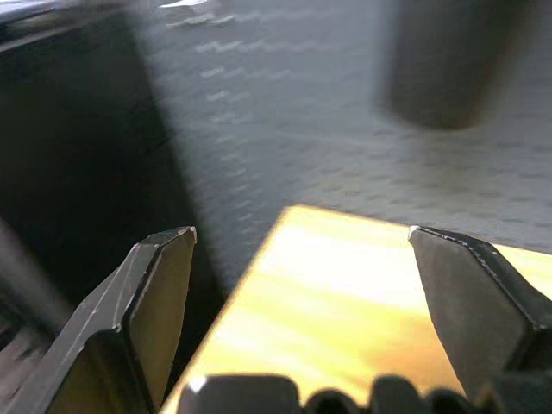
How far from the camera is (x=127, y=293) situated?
0.066 metres

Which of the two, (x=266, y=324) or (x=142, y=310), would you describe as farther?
(x=266, y=324)

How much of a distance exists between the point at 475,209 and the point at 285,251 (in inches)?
7.71

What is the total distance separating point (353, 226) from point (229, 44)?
0.230m

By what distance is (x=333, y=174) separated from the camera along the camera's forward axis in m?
0.390

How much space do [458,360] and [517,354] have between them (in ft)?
0.061

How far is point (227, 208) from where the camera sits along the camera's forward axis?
1.701ft

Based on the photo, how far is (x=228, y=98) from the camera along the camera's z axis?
38.4cm

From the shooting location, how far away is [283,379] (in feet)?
0.184

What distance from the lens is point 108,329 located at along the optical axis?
60 mm

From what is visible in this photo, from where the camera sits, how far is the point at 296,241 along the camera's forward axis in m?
0.378

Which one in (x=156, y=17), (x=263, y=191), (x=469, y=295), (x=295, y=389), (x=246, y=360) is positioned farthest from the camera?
(x=263, y=191)

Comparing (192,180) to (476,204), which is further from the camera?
(192,180)

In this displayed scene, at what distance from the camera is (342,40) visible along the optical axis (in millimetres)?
287

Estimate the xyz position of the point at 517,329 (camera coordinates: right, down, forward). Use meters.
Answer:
(0.045, 0.022, 0.062)

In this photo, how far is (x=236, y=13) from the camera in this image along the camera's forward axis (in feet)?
1.037

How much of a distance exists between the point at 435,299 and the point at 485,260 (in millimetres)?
21

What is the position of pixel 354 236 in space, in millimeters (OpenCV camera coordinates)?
(84, 29, 368)

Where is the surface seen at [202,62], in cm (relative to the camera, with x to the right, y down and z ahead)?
(-7.9, -16.0, 36.9)

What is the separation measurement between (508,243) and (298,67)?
26.8cm

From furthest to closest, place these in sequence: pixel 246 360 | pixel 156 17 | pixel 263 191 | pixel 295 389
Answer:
pixel 263 191 → pixel 156 17 → pixel 246 360 → pixel 295 389

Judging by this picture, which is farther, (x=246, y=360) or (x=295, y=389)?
(x=246, y=360)

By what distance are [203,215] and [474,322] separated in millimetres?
517
